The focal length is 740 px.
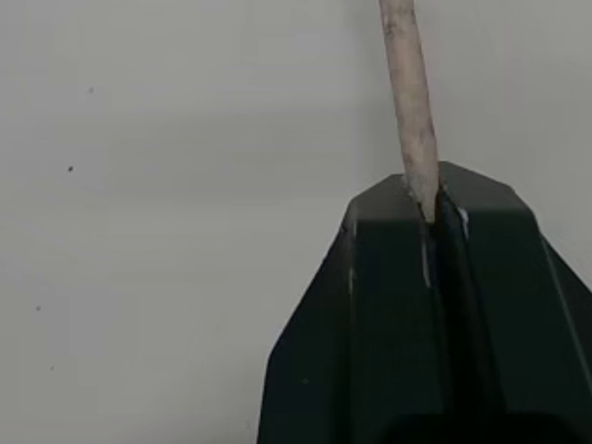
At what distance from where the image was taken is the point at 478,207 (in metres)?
0.075

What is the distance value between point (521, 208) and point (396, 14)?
56 millimetres

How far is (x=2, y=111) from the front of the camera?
129mm

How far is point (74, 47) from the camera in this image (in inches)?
5.24

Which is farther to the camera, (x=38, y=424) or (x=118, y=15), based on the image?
(x=118, y=15)

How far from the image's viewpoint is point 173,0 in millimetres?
136

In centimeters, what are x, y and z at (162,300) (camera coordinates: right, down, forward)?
(-2.1, 1.2, 11.8)

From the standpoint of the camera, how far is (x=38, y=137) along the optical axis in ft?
0.419

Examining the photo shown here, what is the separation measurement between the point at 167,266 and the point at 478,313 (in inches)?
2.57

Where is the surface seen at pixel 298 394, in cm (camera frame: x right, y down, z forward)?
(0.0, 1.5, 6.6)

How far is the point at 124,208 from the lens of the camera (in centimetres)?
12.3

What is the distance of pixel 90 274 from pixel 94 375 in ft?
0.051

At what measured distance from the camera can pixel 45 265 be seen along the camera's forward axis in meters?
0.121

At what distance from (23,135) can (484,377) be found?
9.4 centimetres

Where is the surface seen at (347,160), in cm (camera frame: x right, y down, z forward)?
(0.9, -1.1, 12.5)

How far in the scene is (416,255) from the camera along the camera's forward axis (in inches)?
2.80

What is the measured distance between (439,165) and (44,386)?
0.067 m

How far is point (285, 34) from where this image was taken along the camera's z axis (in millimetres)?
133

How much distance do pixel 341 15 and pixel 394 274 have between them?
0.254ft
